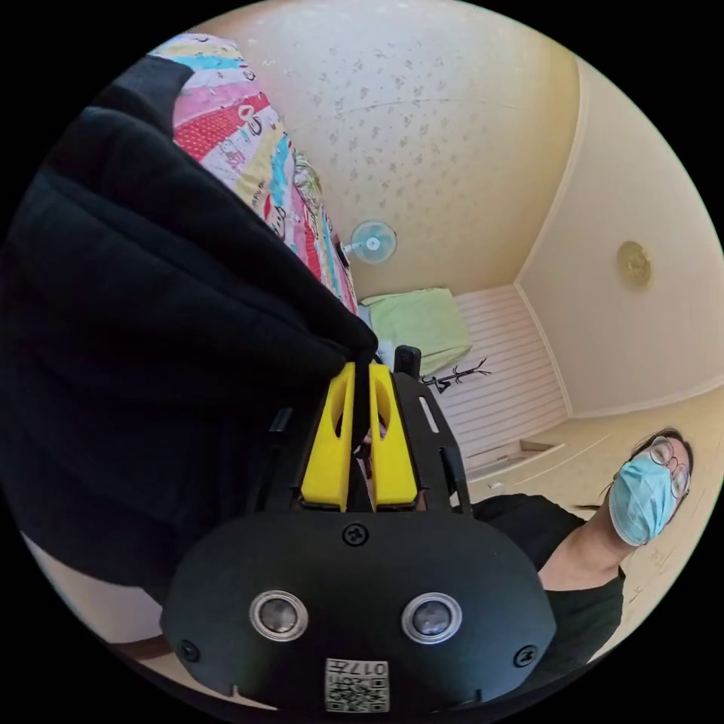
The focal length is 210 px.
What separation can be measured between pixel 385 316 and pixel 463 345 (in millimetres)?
1072

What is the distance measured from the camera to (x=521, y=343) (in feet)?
8.765

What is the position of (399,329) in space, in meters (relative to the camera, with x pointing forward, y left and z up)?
(2.616, -0.414, 0.524)

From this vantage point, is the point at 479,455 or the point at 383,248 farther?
the point at 479,455

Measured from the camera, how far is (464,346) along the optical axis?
2.570 m

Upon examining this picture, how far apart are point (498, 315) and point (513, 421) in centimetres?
157.2

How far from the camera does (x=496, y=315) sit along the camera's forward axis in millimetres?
2829

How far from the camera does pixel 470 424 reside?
2637 millimetres

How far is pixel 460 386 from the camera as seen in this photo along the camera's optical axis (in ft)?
8.990

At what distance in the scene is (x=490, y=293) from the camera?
9.569 ft

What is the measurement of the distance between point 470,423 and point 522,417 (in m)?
0.784

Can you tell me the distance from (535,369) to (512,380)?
43.8 centimetres

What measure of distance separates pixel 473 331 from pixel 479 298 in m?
0.598

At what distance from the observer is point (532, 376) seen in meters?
2.542

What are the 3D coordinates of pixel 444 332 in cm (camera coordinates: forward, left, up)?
(260.8, -100.6, 48.9)

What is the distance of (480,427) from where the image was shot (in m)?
2.601

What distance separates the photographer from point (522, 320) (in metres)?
2.730

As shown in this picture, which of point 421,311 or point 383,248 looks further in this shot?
point 421,311

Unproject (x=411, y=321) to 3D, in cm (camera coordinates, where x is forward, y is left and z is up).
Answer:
(263.7, -57.5, 62.9)

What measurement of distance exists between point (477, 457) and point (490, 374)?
45.55 inches
